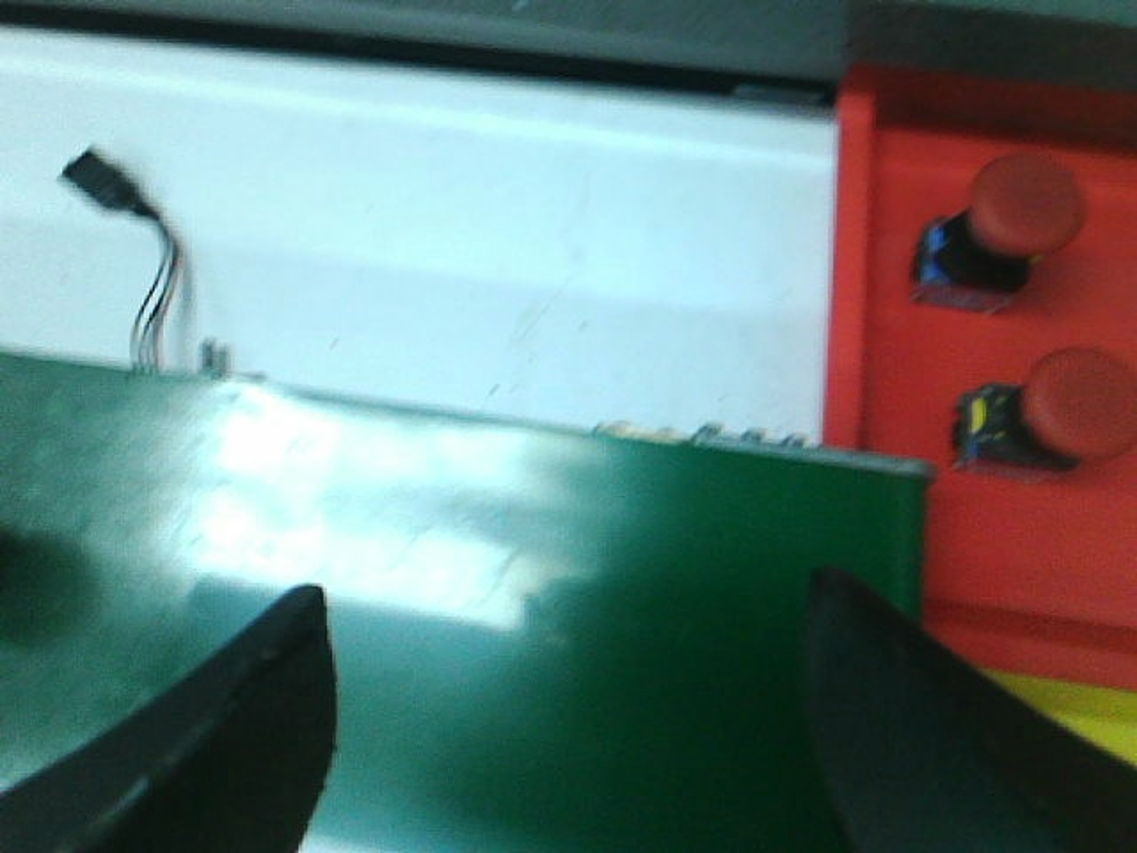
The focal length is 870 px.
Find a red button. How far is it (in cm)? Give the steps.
Pixel: (1027, 208)
Edge pixels: (1026, 153), (1026, 256)
Apparent span = 256 - 153 = 103 px
Actual span ≈ 3.6 cm
Distance from the camera = focal length · actual span / apparent span = 870 · 3.6 / 103 = 30.4 cm
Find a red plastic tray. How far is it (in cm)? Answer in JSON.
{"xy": [1033, 560], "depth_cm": 34.6}
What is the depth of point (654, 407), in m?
0.36
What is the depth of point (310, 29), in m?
0.41
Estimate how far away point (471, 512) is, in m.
0.29
